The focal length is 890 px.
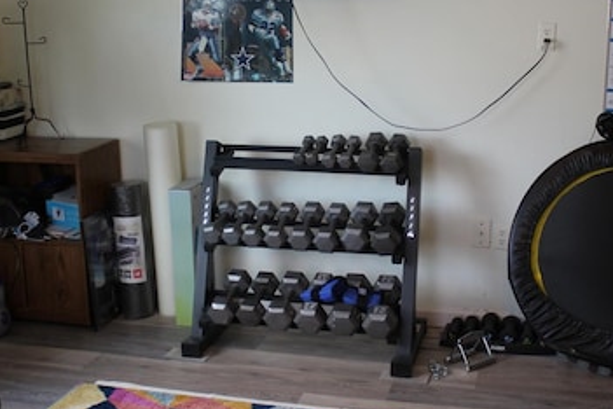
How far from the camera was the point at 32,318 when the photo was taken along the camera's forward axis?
4082mm

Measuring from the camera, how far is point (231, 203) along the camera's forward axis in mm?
3794

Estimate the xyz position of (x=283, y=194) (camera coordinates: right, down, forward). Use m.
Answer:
(-0.10, -0.04, 4.08)

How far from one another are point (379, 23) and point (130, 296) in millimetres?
1684

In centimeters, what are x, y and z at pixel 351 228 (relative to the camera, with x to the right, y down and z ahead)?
(18, 9, 360)

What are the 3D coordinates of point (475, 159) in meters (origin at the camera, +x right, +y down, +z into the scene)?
(0.73, -0.19, 3.84)

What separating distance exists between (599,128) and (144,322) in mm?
2176

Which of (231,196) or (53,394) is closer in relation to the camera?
(53,394)

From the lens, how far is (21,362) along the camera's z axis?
144 inches

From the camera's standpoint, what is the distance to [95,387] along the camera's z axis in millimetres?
3422

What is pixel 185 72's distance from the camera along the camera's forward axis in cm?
406

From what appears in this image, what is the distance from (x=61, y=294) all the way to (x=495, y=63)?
2.16 m

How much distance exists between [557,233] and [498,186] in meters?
0.38

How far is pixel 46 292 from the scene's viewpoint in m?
4.02

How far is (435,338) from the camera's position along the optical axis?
12.7ft

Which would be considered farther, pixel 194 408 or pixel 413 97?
pixel 413 97

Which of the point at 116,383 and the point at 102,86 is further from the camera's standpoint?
the point at 102,86

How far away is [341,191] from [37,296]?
146cm

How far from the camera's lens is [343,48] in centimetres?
385

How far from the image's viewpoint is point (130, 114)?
4.20 m

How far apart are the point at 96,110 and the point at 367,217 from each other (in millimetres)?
1472
